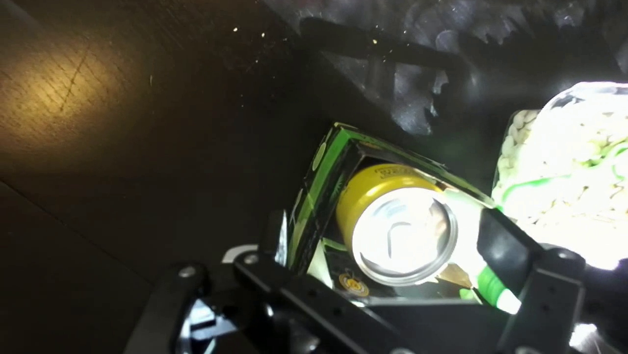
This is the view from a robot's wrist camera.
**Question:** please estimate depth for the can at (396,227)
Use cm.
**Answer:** 17.4 centimetres

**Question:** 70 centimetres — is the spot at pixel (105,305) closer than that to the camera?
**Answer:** yep

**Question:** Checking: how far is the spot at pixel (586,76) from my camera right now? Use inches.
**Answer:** 12.4 inches

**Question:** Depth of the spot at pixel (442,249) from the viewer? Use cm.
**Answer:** 18.0 centimetres

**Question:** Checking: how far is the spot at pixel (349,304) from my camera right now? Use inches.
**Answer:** 3.5 inches

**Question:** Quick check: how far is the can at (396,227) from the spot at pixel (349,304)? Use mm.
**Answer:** 91 millimetres

